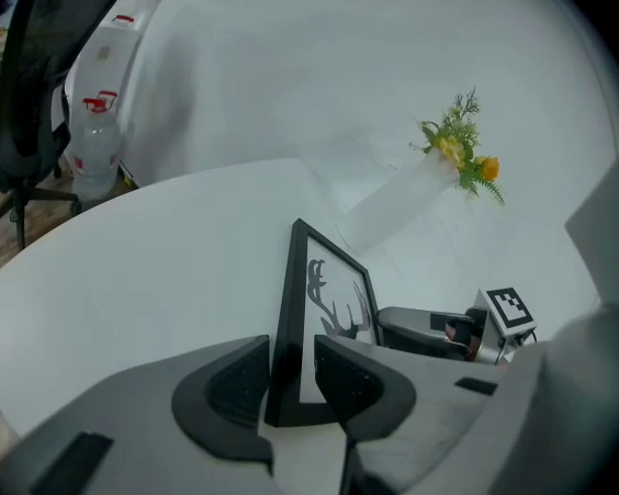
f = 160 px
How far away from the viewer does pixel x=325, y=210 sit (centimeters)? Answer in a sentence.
The z-distance from the camera to pixel x=325, y=210 is 35.8 cm.
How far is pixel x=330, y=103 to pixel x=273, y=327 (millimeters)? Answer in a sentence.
In the real scene, pixel x=330, y=103 and pixel x=273, y=327 are separated by 527 mm, point to point.
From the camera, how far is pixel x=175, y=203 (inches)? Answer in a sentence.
The z-distance from the camera to pixel x=175, y=203 is 4.7 in.
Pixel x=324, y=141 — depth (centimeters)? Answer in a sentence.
The depth of pixel x=324, y=141 is 42.9 cm.
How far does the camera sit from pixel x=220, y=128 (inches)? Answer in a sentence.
Pixel x=220, y=128 appears at a camera distance of 17.7 in.
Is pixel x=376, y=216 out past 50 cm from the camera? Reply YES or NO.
NO
